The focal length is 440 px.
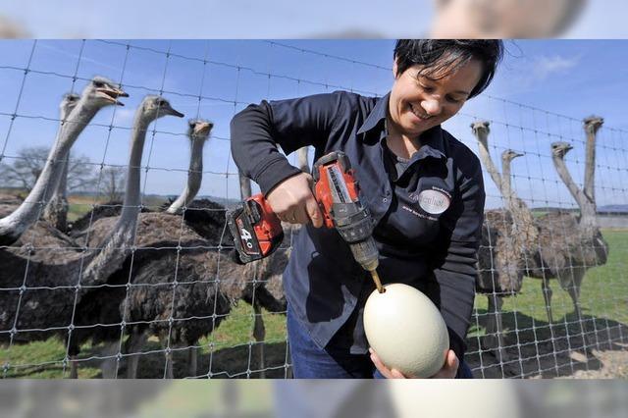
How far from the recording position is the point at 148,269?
1.87 metres

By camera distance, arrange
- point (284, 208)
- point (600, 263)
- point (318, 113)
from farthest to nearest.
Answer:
1. point (600, 263)
2. point (318, 113)
3. point (284, 208)

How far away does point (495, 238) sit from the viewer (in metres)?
2.94

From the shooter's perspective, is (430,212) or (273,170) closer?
(273,170)

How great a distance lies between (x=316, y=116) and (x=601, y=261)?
133 inches

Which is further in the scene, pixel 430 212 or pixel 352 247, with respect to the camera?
pixel 430 212

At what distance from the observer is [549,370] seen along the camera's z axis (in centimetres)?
270

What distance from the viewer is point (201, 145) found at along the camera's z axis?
9.23ft

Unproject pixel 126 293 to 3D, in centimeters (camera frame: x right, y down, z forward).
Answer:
(-77, 35, 179)

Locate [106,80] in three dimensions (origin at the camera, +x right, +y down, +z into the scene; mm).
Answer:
(-1111, -686, 2336)

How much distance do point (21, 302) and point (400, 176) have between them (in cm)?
153

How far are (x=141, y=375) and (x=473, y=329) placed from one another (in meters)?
2.40

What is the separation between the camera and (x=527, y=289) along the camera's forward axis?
4.42 m

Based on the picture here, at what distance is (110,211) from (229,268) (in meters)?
1.01

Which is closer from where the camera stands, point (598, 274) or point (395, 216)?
point (395, 216)

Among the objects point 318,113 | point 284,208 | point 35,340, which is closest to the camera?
point 284,208

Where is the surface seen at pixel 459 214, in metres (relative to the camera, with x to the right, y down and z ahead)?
(0.28, 0.01, 0.83)

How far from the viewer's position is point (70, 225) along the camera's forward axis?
288 centimetres

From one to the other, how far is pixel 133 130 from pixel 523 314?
11.5 ft

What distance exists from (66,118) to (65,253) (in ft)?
3.75

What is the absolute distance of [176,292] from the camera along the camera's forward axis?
1851mm

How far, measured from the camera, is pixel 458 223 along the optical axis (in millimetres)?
831

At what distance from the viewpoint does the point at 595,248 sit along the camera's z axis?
3232 millimetres
